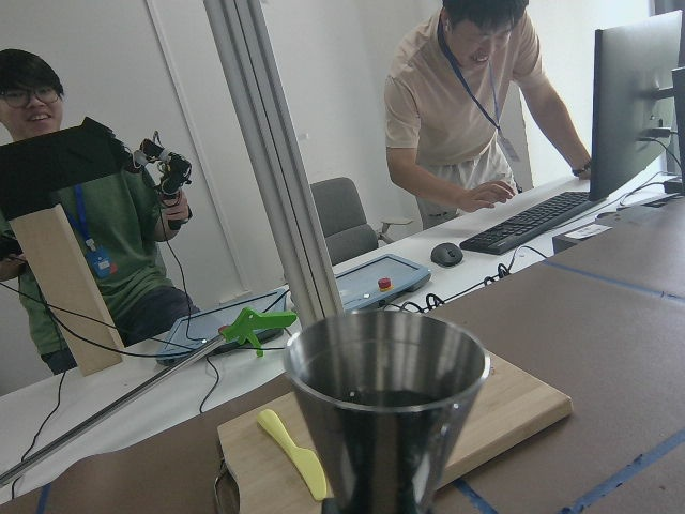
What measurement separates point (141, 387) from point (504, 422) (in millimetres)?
667

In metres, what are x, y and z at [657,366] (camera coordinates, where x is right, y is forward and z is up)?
(0.331, 0.522, -0.112)

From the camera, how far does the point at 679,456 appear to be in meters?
0.41

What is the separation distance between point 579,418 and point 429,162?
130.2 centimetres

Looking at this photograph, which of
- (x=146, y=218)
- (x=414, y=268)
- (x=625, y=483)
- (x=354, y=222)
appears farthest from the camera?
(x=354, y=222)

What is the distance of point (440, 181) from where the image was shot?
147.1 cm

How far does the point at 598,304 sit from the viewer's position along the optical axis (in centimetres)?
67.1

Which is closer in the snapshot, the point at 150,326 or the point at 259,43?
the point at 259,43

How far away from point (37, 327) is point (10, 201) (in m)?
0.54

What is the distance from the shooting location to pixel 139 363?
116.3cm

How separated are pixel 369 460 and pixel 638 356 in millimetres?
523

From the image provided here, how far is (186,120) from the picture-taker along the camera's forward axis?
238.3 centimetres

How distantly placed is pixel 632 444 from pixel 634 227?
1.854ft

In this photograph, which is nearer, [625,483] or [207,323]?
[625,483]

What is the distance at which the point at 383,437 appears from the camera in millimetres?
131

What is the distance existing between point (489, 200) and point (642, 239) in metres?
0.58

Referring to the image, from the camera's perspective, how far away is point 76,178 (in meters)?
1.10

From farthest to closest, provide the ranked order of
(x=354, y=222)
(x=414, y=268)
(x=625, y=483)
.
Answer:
1. (x=354, y=222)
2. (x=414, y=268)
3. (x=625, y=483)

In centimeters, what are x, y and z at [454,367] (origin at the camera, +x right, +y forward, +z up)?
(3.7, 16.6, -3.6)

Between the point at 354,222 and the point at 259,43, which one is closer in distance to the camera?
the point at 259,43

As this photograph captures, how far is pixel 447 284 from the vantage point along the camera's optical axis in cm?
111.1

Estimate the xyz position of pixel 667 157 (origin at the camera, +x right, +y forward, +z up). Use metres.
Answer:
(0.800, 1.224, 0.252)

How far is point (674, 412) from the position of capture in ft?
1.50
